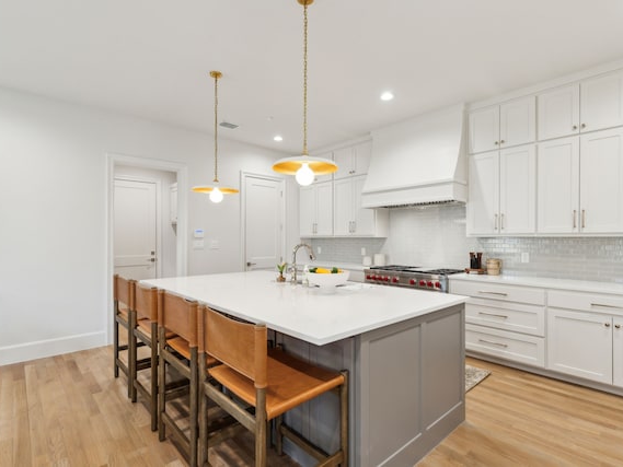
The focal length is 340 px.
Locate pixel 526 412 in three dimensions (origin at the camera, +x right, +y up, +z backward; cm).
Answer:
(156, -130, -243)

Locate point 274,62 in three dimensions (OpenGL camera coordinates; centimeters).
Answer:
(-31, 145, -288)

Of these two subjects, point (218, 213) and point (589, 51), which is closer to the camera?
point (589, 51)

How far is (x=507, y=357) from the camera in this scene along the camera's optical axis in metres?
3.21

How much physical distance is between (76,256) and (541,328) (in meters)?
4.78

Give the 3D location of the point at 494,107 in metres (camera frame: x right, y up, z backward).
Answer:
(1.93, 1.32, -3.53)

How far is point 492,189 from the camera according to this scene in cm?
356

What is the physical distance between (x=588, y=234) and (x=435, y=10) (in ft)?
7.62

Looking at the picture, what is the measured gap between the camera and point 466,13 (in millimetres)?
2230

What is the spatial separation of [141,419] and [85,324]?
204 cm

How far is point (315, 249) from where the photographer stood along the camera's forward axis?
6.25 meters

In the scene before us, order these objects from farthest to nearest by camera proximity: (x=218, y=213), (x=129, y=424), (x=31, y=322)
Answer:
(x=218, y=213), (x=31, y=322), (x=129, y=424)

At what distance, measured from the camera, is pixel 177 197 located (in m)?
4.66

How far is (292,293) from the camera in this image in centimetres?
235

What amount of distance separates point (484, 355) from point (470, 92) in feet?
8.86

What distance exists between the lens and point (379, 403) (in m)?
1.67

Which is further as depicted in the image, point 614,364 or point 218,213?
point 218,213

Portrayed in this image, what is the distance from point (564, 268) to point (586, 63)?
73.8 inches

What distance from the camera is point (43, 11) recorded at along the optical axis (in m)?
2.26

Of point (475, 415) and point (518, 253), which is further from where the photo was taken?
point (518, 253)

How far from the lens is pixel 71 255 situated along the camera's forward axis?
12.4 feet

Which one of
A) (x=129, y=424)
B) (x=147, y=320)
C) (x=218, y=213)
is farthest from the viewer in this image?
(x=218, y=213)

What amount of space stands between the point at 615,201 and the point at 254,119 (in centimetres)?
374
